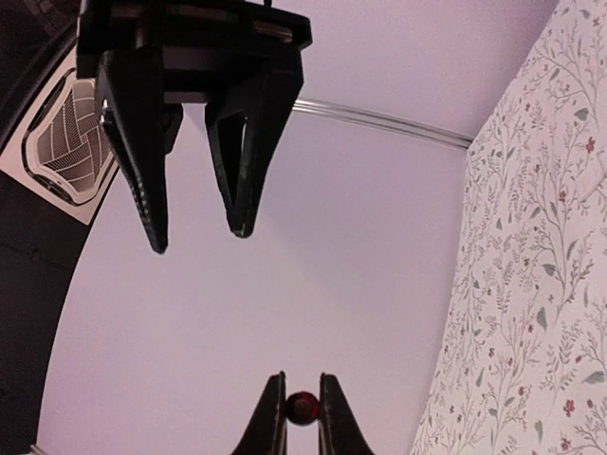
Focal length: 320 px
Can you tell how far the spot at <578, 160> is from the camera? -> Approx. 28.0 centimetres
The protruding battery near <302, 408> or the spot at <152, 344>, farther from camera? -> The spot at <152, 344>
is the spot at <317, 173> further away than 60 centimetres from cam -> Yes
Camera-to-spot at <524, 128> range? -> Approx. 43.8 centimetres
